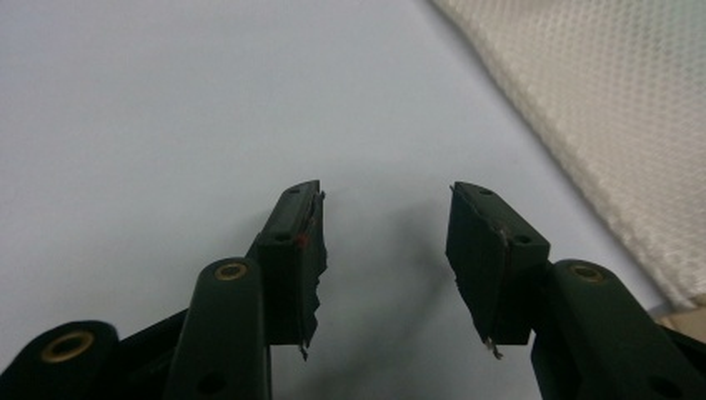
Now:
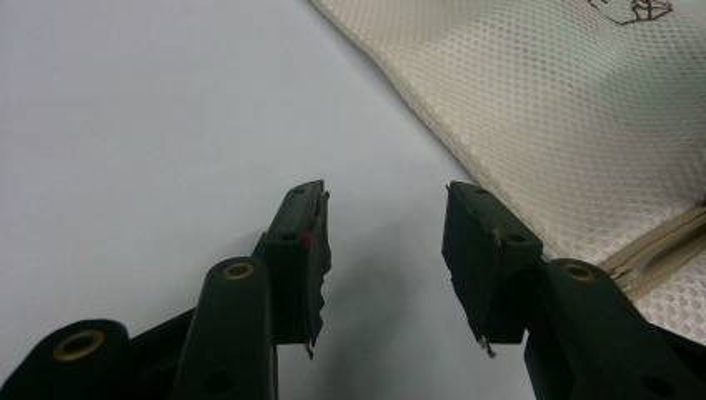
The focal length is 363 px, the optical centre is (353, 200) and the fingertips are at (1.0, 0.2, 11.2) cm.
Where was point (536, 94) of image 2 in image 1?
[654, 81]
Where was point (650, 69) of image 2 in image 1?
out of view
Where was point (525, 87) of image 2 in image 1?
[640, 72]
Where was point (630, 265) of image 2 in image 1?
out of view
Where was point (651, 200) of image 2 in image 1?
out of view
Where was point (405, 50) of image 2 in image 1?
[500, 20]
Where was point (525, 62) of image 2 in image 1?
[644, 43]
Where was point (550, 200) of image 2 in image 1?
[657, 206]
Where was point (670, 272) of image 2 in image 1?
out of view
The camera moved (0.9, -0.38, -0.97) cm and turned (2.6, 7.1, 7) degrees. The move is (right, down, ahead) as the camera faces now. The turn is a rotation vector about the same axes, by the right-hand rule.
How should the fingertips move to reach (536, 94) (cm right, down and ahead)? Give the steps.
In image 1: (654, 81)
Lens distortion: small
With the camera's turn undone = (654, 81) rotated by (-2.6, -7.1, -7) degrees = (568, 79)
Disparity in x = 568 - 536 = 32 px
Pixels from centre = 568 - 353 = 215 px
Depth = (focal length * move right - pixels from centre * move ahead) / disparity = (363 * 0.9 - 215 * (-0.97)) / 32 = (326.7 - (-208.55)) / 32 = 535.25 / 32 = 16.7 cm
Right of the camera: about 8.5 cm
Down from the camera: about -5.0 cm
From the fingertips = (right, down, depth) - fingertips = (8.5, -5.0, 16.7) - (1.0, 0.2, 11.2) = (7.5, -5.2, 5.5) cm
Is that point where the fingertips would close? no
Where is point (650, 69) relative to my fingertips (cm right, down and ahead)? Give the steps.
In image 1: out of view, so can't triangulate
Estimated depth: about 17.9 cm
Right of the camera: about 14.8 cm
Down from the camera: about -6.5 cm
From the fingertips = (right, down, depth) - fingertips = (14.8, -6.5, 17.9) - (1.0, 0.2, 11.2) = (13.8, -6.7, 6.7) cm
Is that point where the fingertips would close? no
